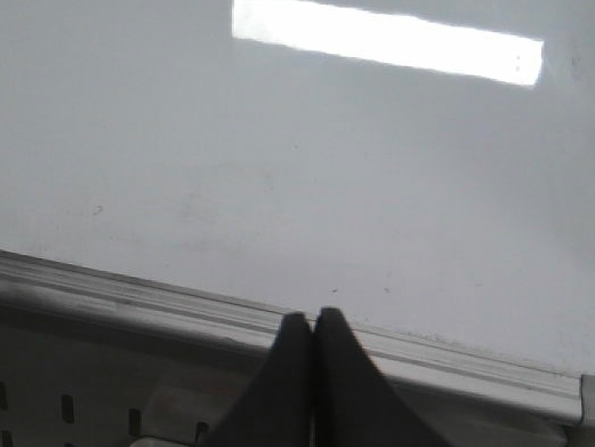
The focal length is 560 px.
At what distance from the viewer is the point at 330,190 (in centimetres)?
24.1

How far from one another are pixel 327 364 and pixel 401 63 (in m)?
0.19

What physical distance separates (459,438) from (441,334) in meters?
0.07

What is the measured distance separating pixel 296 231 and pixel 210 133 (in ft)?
0.19

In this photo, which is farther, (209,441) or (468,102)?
(468,102)

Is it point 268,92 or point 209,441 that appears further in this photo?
point 268,92

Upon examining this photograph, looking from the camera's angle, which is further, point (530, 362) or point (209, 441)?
point (530, 362)

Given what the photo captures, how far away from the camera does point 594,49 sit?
0.25 m

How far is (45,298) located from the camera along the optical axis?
0.23 metres

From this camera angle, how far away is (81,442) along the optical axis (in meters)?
0.35

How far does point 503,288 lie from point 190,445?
209mm

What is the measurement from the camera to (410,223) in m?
0.24

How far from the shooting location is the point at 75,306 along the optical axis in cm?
23.1

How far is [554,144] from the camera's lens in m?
0.24

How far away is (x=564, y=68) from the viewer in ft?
0.81

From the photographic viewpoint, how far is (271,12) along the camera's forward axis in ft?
0.83

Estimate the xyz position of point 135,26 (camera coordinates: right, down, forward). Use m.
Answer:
(-0.073, -0.088, 0.252)

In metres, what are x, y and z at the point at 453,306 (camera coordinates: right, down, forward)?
(0.065, 0.035, 0.233)

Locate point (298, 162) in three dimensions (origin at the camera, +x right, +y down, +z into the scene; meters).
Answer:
(0.001, -0.026, 0.243)

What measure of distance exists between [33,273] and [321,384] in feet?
0.60

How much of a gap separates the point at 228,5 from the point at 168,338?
14.9cm
